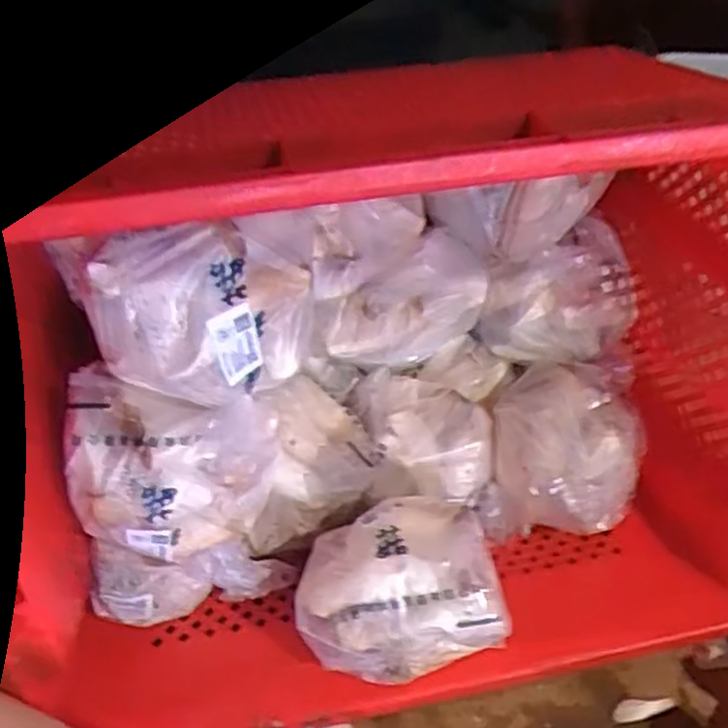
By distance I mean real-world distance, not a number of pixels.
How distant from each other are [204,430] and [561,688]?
35.1 cm

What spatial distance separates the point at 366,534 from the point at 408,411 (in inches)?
4.54

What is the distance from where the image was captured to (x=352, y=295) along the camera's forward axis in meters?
0.621

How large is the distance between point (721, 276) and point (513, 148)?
13.47 inches

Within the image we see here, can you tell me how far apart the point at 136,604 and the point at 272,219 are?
1.033ft

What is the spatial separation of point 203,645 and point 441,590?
0.219 metres

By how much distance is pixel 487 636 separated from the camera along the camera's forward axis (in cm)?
53.3

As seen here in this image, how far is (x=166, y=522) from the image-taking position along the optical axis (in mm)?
523

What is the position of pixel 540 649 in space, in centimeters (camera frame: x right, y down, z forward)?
(13.9, 22.4, 59.8)

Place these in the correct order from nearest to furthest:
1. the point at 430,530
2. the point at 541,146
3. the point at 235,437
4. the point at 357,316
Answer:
the point at 541,146 → the point at 235,437 → the point at 430,530 → the point at 357,316

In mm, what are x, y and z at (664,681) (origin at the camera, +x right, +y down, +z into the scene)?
(238, 251, 604)

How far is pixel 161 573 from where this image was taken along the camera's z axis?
584 mm

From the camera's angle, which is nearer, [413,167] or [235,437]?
[413,167]

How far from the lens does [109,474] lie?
0.496 meters

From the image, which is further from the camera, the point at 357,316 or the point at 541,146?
the point at 357,316

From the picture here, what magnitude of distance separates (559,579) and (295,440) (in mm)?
260

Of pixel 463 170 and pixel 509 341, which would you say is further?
pixel 509 341

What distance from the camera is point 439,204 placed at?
2.010ft

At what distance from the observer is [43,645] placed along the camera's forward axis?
491 millimetres

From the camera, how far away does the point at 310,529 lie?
0.629 m

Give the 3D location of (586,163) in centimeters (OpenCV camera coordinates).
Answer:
(10.7, -9.6, 36.5)

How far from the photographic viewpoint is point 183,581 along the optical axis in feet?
1.979

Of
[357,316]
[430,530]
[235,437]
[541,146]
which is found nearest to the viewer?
[541,146]
